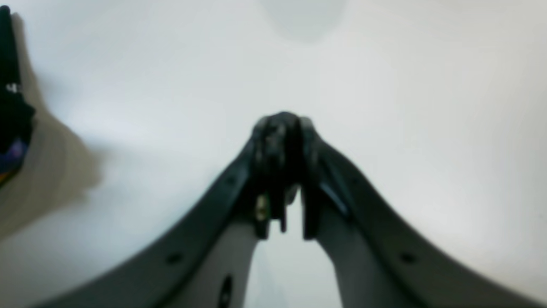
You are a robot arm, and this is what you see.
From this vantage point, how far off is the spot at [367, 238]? The z-distance from the camera to the spot at [367, 238] is 6.2 cm.
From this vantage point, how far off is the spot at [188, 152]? The z-distance from the camera to the spot at [188, 152] is 21.2 cm.
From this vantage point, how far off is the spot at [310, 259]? The z-distance from the camera to the spot at [310, 259] is 17.4 cm.
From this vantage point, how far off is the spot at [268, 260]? The z-distance from the camera to the spot at [268, 260] is 17.7 cm.
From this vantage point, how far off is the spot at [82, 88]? The z-distance from the camera to the spot at [82, 88] is 24.7 cm.
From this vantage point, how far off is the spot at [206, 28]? The z-distance from the camera to the spot at [206, 28] is 25.8 cm.
